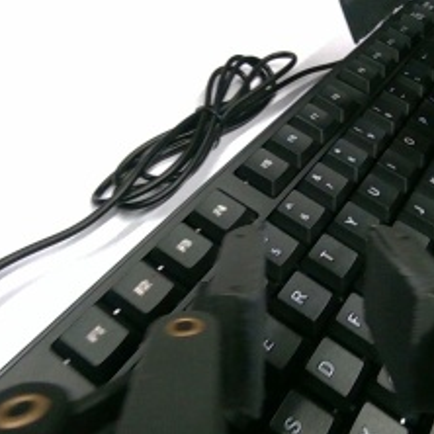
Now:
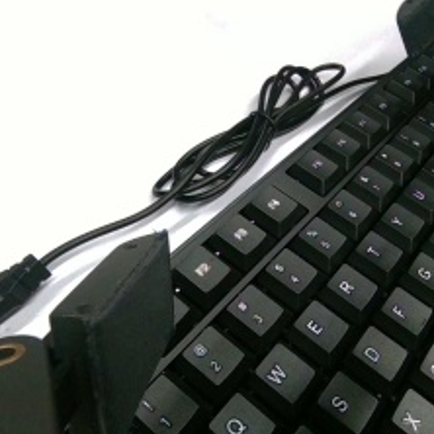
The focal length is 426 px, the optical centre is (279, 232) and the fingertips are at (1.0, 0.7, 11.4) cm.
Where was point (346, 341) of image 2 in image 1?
[299, 356]
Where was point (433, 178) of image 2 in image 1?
[388, 173]
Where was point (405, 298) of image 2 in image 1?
[360, 303]
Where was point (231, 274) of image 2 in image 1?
[175, 290]
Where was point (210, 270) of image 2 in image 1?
[151, 288]
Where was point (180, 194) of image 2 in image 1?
[121, 202]
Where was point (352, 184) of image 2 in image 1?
[304, 184]
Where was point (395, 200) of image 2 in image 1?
[349, 198]
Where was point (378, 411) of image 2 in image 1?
[334, 428]
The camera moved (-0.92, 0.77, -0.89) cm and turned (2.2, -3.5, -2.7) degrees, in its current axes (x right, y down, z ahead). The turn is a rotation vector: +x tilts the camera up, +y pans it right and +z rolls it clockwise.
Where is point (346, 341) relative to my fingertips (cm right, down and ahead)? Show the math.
Match in image 1: (299, 356)
Lens distortion: small
With the camera's turn undone = (299, 356) rotated by (-2.2, 3.5, 2.7) degrees = (319, 376)
Parallax in y = 376 - 341 = 35 px
Pixels from centre = 376 - 232 = 144 px
Depth = (focal length * move down - pixels from centre * move ahead) / parallax = (426 * 0.77 - 144 * (-0.89)) / 35 = (328.02 - (-128.16)) / 35 = 456.18 / 35 = 13.0 cm
Right of the camera = (x - centre x) * depth / focal length = (346 - 279) * 13.0 / 426 = 2.0 cm
Down from the camera = (y - centre y) * depth / focal length = (341 - 232) * 13.0 / 426 = 3.3 cm
From the fingertips = (right, down, depth) - fingertips = (2.0, 3.3, 13.0) - (1.0, 0.7, 11.4) = (1.0, 2.6, 1.6) cm
Between the fingers? no
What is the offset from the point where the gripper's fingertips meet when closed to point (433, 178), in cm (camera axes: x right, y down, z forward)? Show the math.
Match in image 1: (388, 173)
Lens distortion: small
With the camera's turn undone = (388, 173) rotated by (-2.2, 3.5, 2.7) degrees = (418, 195)
Parallax in y = 195 - 178 = 17 px
Pixels from centre = 195 - 232 = -37 px
Depth = (focal length * move down - pixels from centre * move ahead) / parallax = (426 * 0.77 - (-37) * (-0.89)) / 17 = (328.02 - 32.93) / 17 = 295.09 / 17 = 17.4 cm
Right of the camera = (x - centre x) * depth / focal length = (433 - 279) * 17.4 / 426 = 6.3 cm
Down from the camera = (y - centre y) * depth / focal length = (178 - 232) * 17.4 / 426 = -2.2 cm
From the fingertips = (right, down, depth) - fingertips = (6.3, -2.2, 17.4) - (1.0, 0.7, 11.4) = (5.3, -2.9, 6.0) cm
Between the fingers? no
